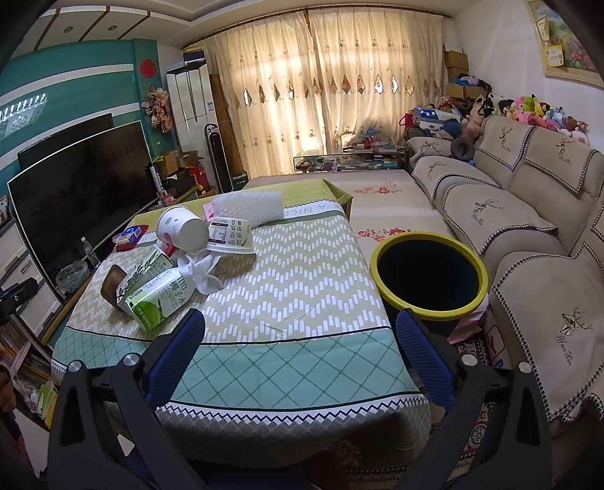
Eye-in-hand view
point (461, 141) vs point (272, 132) farther - point (272, 132)
depth of point (169, 410) - 0.17 m
farther-by point (283, 76) vs point (293, 393) - 2.08 m
greater camera distance (point (316, 406), point (165, 141)) - point (165, 141)
point (272, 132) / point (293, 393) distance - 2.99 m
